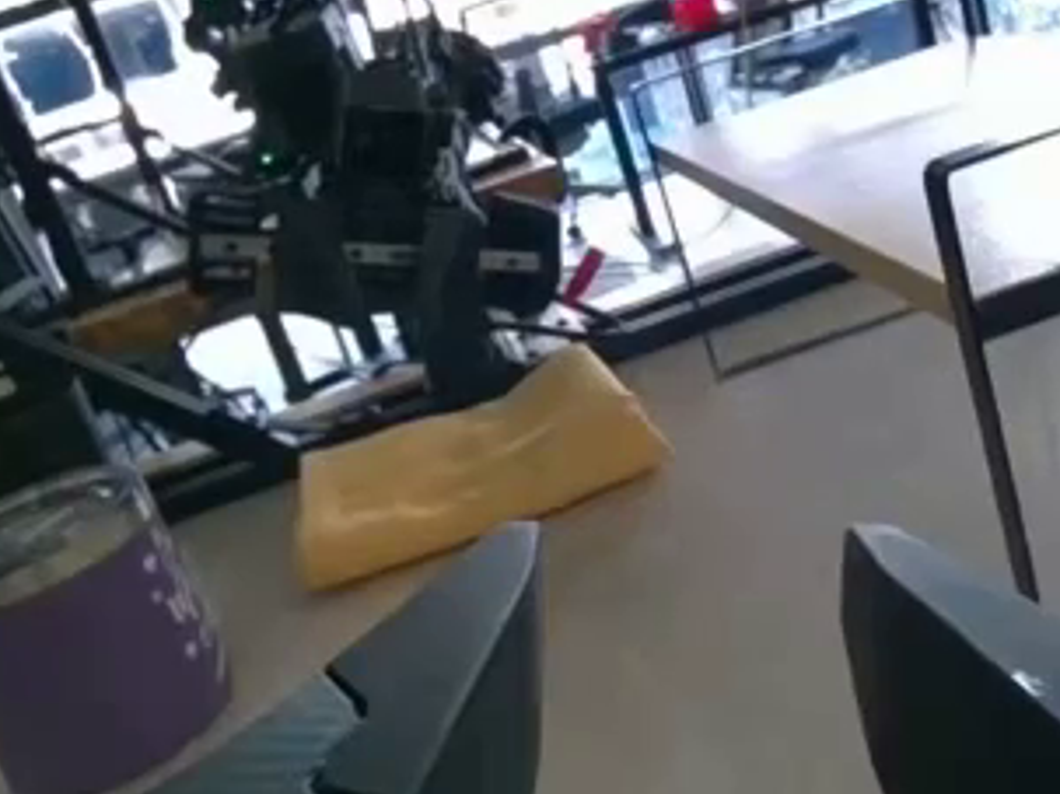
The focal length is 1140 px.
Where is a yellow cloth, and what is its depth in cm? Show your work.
Position in the image: (467, 470)
Edges: (300, 536), (633, 399)
Span in the image = sqrt((633 - 300)^2 + (536 - 399)^2) = 360 px
Actual span: about 18.6 cm
Distance = focal length * actual span / span in the image = 1140 * 18.6 / 360 = 58.9 cm
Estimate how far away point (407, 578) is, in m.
0.57
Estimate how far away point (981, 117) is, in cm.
44.6
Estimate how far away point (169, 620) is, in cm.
47.6
